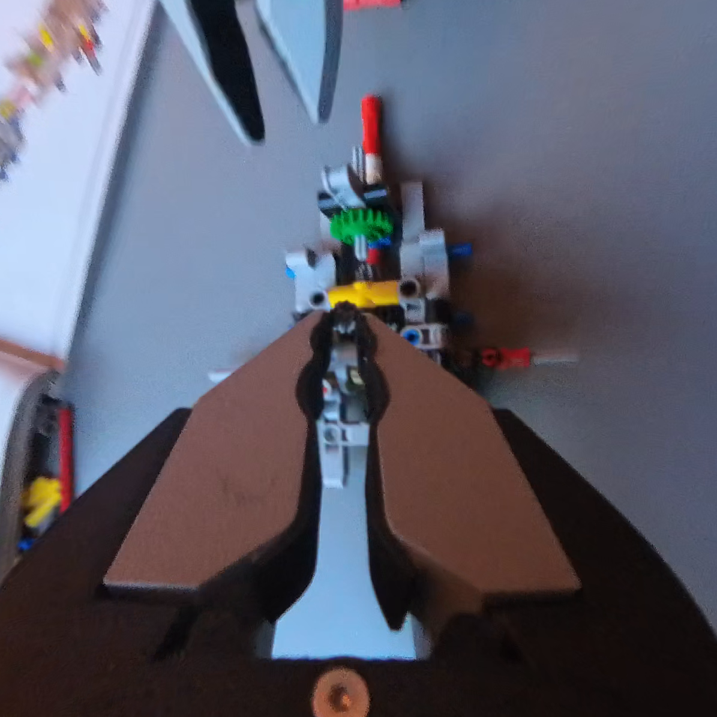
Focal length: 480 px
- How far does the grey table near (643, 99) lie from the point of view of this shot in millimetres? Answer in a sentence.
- It's 172 mm away.
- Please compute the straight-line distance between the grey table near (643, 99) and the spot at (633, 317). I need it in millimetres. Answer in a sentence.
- It comes to 76 mm.
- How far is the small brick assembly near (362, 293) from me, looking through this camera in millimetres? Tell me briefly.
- 165 mm or so.
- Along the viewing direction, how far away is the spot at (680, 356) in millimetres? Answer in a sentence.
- I'd say 165 mm.
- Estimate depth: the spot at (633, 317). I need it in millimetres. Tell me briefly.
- 169 mm from the camera.
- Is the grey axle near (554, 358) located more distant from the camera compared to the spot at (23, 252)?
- no
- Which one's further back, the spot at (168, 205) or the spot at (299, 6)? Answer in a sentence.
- The spot at (168, 205) is deeper.
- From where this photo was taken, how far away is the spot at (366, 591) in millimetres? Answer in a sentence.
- The camera is 185 mm from the spot at (366, 591).
